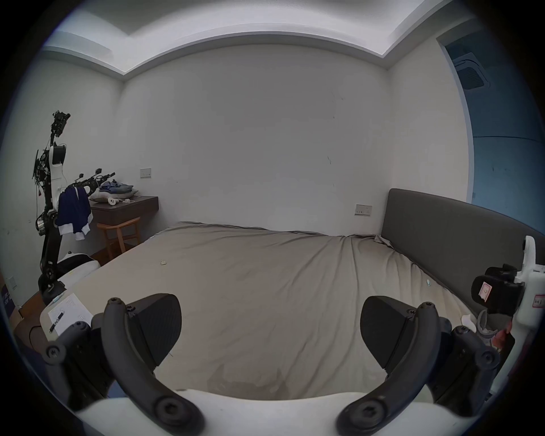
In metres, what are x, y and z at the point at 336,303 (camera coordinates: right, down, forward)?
(0.262, 0.346, 0.572)

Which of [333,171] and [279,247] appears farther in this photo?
[333,171]

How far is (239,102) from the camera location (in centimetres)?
115.4

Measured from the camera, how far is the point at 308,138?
1.221 metres

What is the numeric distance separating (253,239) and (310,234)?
0.518 metres

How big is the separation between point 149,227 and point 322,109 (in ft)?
7.012

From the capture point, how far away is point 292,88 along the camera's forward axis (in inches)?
43.52

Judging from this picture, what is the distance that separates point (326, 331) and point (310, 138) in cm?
131.9

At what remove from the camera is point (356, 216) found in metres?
1.372

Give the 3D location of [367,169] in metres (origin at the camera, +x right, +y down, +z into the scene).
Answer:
(0.856, -0.443, 1.255)

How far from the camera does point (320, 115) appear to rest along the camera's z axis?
1.162 metres

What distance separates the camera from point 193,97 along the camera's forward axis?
44.64 inches

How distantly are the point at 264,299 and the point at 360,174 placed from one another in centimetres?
127.8

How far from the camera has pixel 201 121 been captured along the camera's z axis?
1.204 meters

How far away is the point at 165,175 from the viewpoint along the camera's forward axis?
1338 millimetres

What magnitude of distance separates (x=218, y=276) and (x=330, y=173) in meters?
1.157

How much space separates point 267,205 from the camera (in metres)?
1.379

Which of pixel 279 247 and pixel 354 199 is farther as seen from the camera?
pixel 354 199

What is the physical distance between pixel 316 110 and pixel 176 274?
5.053 ft

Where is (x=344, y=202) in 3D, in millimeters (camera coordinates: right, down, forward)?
(638, -141, 1347)
